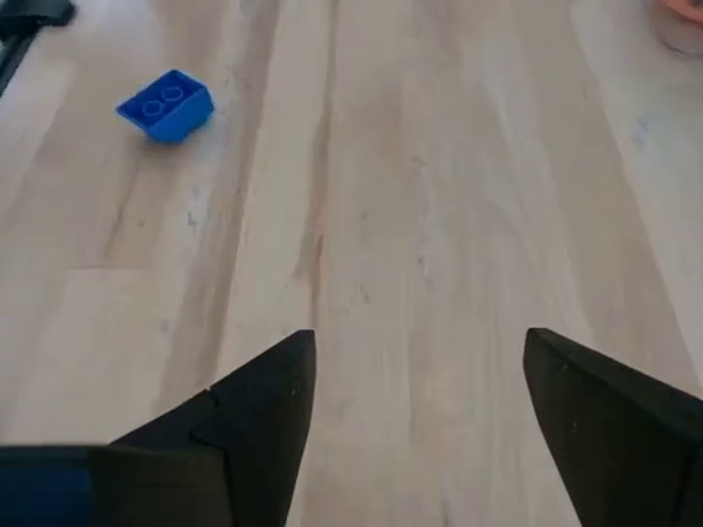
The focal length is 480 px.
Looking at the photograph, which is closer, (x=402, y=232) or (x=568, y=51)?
(x=402, y=232)

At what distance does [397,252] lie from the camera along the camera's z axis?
0.868 ft

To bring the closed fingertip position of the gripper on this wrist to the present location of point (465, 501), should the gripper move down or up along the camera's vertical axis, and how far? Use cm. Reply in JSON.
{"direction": "down", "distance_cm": 8.2}

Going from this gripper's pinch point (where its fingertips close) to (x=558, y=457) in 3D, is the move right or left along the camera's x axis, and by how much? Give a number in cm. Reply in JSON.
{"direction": "right", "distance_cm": 2.4}

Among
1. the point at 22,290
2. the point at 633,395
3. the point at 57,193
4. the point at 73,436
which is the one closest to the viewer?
the point at 633,395

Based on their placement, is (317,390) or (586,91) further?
(586,91)

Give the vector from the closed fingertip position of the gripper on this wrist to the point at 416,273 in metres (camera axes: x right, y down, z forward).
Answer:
(0.020, -0.014, 0.149)

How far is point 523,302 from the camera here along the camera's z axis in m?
0.246

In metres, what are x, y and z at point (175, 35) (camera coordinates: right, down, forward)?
(-0.135, -0.175, 0.370)

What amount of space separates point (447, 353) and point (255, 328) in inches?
3.84

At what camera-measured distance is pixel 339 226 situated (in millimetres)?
275

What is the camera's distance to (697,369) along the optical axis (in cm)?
22.4

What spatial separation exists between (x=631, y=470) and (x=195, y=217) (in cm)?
25.9

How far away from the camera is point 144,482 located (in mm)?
43

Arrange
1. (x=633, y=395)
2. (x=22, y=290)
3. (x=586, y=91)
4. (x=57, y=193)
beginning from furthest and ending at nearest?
(x=586, y=91) > (x=57, y=193) > (x=22, y=290) > (x=633, y=395)

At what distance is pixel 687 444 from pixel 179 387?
0.712 ft

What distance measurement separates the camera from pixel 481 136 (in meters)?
0.307

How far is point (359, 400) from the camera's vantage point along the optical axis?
0.733 ft

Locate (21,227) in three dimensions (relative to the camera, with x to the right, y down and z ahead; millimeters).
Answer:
(-191, -21, 282)

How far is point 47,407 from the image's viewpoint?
228mm

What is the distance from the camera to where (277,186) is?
29.1cm

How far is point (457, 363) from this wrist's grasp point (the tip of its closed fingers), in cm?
13.1

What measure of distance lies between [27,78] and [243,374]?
37.5 cm

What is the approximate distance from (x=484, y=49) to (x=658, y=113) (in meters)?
0.130

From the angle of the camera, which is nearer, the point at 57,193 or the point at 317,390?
the point at 317,390

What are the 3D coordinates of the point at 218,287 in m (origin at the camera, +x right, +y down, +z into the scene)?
(-0.070, 0.013, 0.257)

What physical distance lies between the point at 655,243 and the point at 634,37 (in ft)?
0.634
